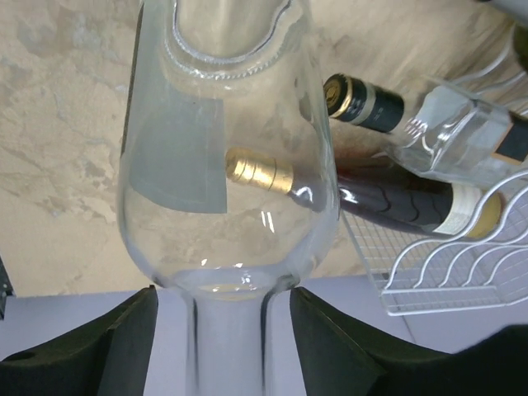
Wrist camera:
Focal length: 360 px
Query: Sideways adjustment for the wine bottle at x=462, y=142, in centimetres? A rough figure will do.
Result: My estimate is 17 centimetres to the right.
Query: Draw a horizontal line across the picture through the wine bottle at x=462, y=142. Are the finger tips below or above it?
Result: The finger tips appear below the wine bottle at x=462, y=142 in the picture.
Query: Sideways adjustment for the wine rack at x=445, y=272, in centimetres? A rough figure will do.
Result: My estimate is 24 centimetres to the right.
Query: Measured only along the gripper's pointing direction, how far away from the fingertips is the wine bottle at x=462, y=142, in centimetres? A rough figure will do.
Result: 13 centimetres more.
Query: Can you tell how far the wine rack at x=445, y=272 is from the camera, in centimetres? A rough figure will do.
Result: It's about 40 centimetres away.
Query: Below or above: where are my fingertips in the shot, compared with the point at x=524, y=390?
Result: The fingertips appear above the point at x=524, y=390 in the shot.
